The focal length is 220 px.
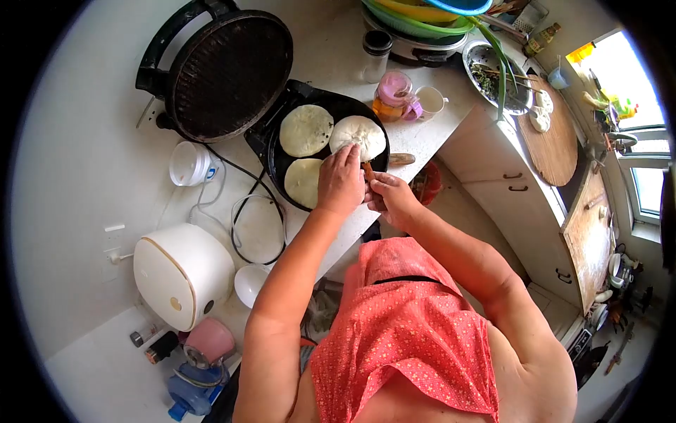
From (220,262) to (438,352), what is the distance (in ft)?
1.939

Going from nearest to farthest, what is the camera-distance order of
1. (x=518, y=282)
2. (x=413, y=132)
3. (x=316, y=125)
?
(x=518, y=282) → (x=316, y=125) → (x=413, y=132)

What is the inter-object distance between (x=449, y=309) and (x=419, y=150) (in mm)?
411

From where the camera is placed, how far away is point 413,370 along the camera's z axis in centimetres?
17.6

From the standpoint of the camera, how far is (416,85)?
1.751 feet

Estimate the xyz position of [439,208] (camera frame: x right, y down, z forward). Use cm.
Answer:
(71.2, -9.1, 148.8)

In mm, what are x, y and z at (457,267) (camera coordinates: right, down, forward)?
(208, 85, 349)

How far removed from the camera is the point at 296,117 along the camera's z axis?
1.628 feet

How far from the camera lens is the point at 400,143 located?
1.788 feet

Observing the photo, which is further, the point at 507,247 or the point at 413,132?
the point at 507,247

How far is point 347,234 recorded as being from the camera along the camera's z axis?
22.75 inches

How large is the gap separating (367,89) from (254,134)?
0.339 m

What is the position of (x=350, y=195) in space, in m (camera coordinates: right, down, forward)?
(0.014, -0.045, 0.388)

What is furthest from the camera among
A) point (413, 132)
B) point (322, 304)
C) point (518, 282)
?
point (322, 304)

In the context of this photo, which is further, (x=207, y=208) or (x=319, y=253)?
(x=207, y=208)

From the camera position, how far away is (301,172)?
1.674ft

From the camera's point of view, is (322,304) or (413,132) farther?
(322,304)

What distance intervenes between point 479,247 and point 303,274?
306 mm

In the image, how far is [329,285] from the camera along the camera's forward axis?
55.79 inches

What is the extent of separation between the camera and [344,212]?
39.0cm

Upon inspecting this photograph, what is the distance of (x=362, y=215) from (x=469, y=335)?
1.343 ft

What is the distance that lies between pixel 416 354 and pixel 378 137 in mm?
434

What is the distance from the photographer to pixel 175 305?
0.407 metres
